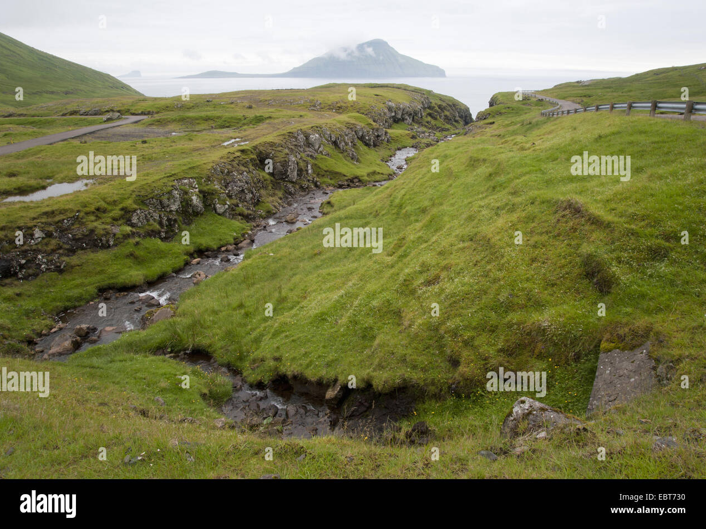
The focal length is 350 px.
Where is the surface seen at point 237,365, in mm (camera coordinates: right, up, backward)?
(-9848, -8590, -29590)

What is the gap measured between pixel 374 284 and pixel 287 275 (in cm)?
1550

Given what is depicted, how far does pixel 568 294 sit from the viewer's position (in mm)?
19410

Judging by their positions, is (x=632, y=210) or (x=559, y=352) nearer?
(x=559, y=352)

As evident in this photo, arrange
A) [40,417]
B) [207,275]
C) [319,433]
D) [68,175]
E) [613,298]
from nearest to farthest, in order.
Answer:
[40,417], [613,298], [319,433], [207,275], [68,175]

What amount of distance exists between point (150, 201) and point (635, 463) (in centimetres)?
6520

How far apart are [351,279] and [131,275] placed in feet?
102

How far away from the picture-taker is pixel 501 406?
16986mm

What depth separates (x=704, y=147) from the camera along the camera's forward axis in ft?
78.3

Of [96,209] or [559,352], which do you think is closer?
[559,352]

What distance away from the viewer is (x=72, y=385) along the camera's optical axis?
2251 cm

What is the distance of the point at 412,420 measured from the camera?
62.6 feet

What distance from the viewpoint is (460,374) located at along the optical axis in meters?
19.1

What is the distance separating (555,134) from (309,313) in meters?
40.2

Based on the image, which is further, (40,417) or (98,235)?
(98,235)

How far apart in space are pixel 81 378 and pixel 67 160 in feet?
211

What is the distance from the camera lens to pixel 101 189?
187 feet

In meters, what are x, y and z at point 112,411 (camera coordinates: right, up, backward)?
(-13.11, -8.01, -18.95)

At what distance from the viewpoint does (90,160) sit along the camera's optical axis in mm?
70734

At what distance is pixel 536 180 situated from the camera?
31.3m

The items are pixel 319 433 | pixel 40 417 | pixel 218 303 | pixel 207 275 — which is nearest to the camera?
pixel 40 417

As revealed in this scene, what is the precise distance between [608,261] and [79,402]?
30.0m

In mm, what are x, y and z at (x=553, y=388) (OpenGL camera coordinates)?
(9550, -5896, -16581)
